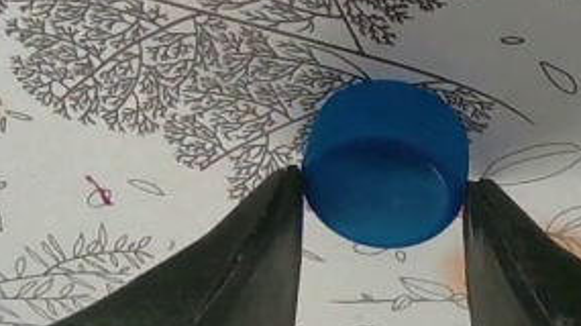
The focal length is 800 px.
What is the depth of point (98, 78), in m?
0.153
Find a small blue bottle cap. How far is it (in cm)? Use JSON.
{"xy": [384, 170], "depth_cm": 13.7}
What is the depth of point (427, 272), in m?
0.174
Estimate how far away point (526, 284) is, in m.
0.092
